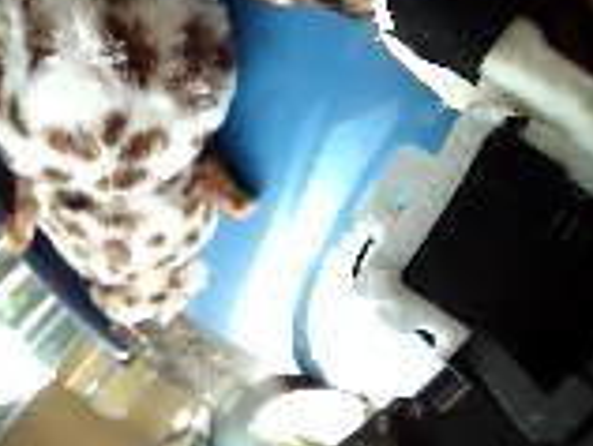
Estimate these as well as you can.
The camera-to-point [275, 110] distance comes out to 10.5 cm.
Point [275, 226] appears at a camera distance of 15.9 cm.
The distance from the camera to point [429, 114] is 7.8 cm.
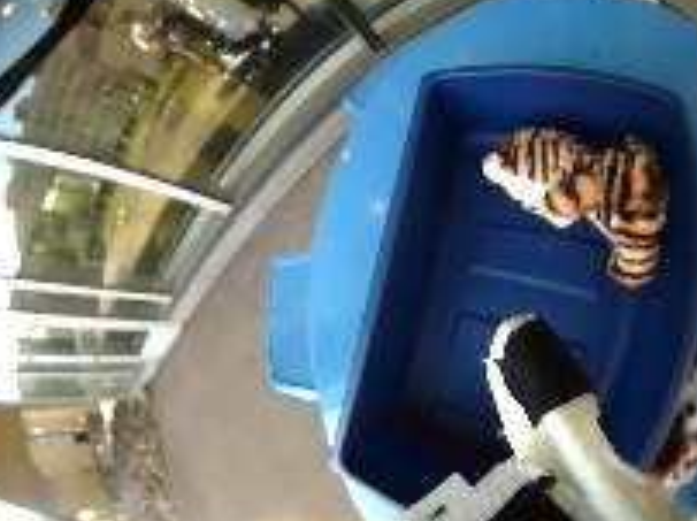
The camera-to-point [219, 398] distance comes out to 176.7 cm.
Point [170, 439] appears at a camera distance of 233.7 cm.
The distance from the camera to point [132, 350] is 230.3 cm.
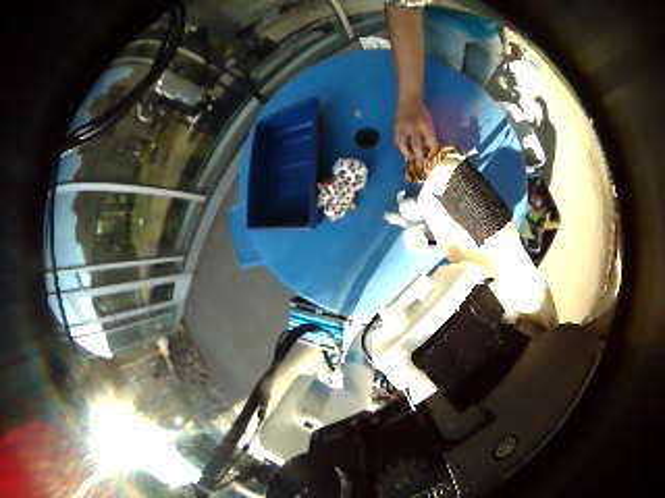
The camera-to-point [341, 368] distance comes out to 32.3 cm.
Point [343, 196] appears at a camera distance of 37.6 cm.
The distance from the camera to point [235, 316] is 171.9 cm.
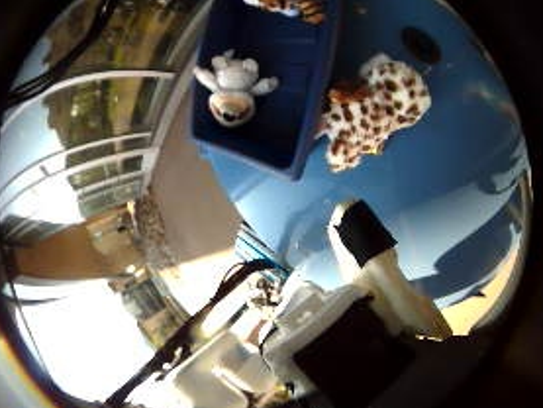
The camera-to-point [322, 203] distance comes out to 27.4 cm.
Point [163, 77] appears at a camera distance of 99.9 cm.
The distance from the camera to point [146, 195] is 327.9 cm.
